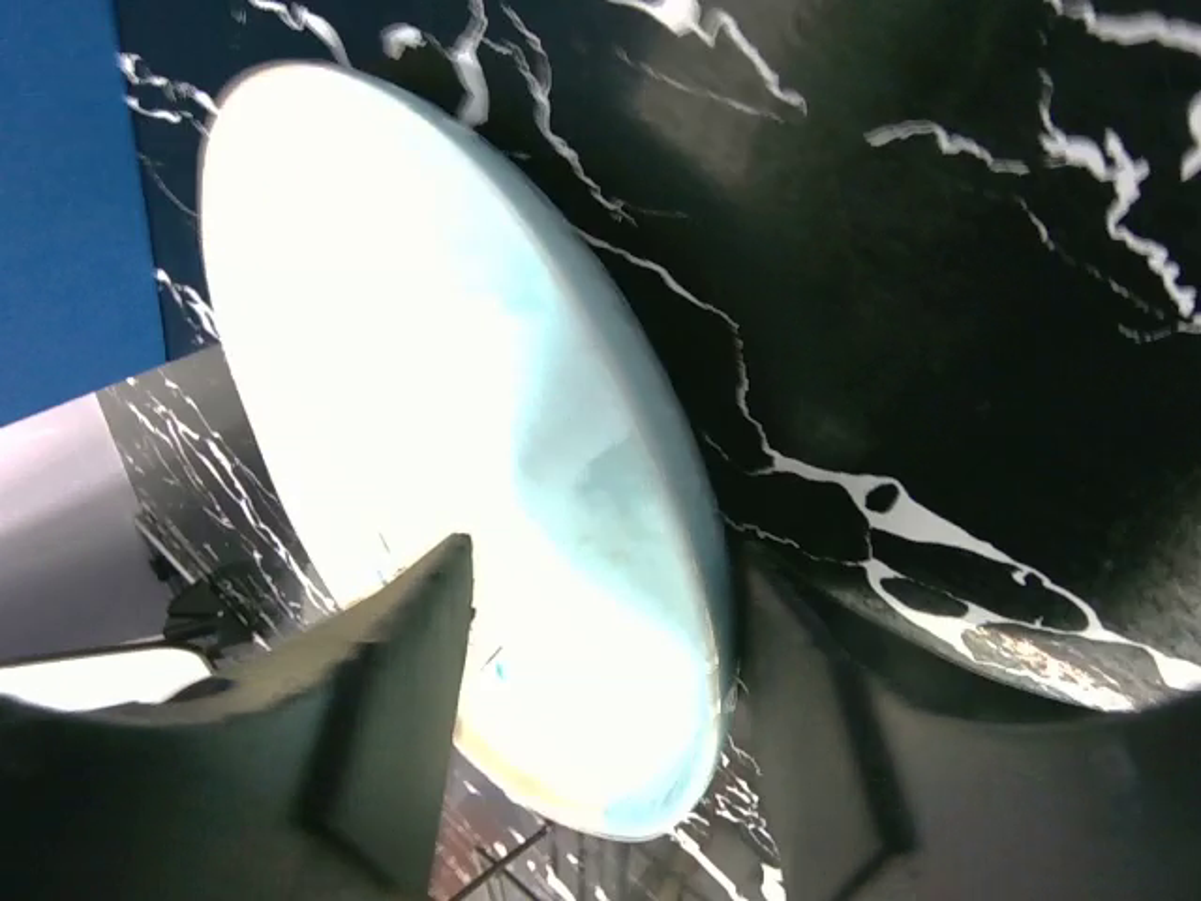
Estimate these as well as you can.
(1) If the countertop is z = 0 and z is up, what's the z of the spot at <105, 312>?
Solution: Roughly 22 mm.
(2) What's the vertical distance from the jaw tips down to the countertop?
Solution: Roughly 20 mm.
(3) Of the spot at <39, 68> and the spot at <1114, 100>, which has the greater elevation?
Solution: The spot at <39, 68>.
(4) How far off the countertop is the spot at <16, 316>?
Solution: Roughly 52 mm.
